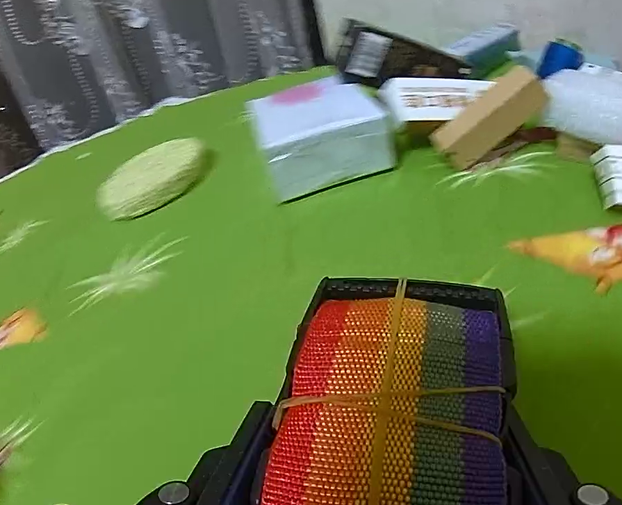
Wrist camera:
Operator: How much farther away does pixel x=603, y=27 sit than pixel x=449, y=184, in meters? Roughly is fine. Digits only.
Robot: 0.05
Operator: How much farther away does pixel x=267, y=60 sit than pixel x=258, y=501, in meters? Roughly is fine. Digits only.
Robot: 0.67
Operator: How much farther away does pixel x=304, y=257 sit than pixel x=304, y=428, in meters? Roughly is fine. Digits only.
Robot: 0.11
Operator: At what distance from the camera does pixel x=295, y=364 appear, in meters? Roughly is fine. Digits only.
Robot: 0.10
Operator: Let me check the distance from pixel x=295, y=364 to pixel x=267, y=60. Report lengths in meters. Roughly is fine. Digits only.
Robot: 0.76
